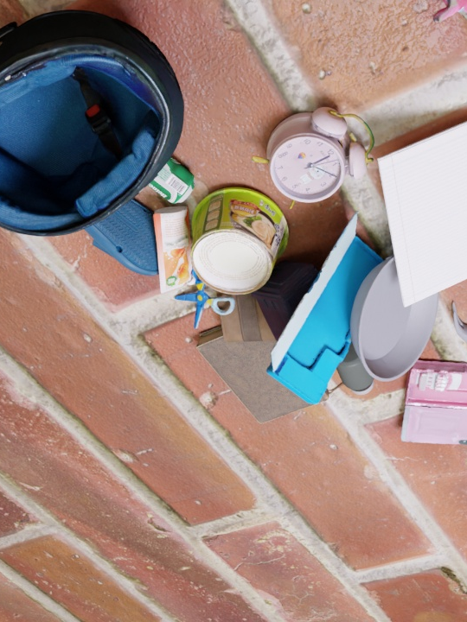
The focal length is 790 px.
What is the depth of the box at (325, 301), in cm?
113.8
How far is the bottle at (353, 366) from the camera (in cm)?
132.1
